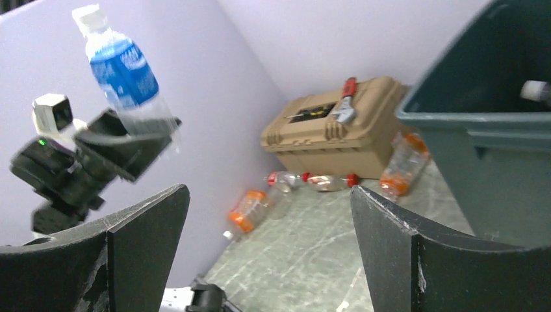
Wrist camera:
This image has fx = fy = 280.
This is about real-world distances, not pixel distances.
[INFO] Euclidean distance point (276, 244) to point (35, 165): 61.0 cm
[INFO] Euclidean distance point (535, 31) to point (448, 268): 57.0 cm
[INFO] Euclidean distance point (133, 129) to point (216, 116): 61.5 cm
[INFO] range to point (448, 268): 6.3 cm
